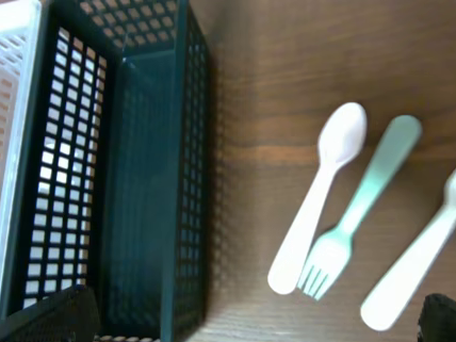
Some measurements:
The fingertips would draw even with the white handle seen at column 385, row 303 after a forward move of 0.124 m.
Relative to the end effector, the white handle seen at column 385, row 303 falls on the right.
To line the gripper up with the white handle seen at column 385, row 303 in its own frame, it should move 0.094 m to the right and 0.109 m down.
